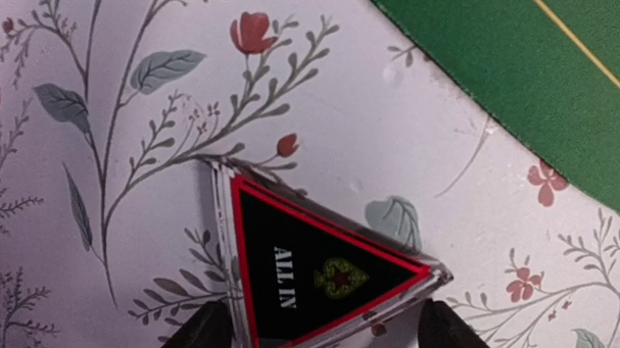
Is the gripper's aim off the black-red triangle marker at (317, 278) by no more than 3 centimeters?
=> yes
